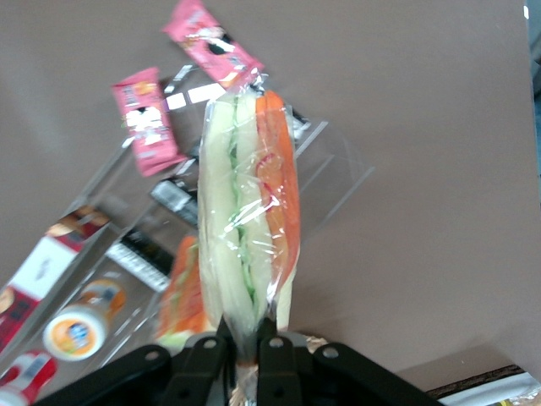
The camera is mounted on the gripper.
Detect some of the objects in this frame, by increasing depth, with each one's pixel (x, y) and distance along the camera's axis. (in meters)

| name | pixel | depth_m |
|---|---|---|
| red bottle | [21, 385] | 0.369 |
| pink snack packet | [191, 25] | 0.378 |
| pink snack packet | [139, 97] | 0.388 |
| clear acrylic tray | [330, 169] | 0.496 |

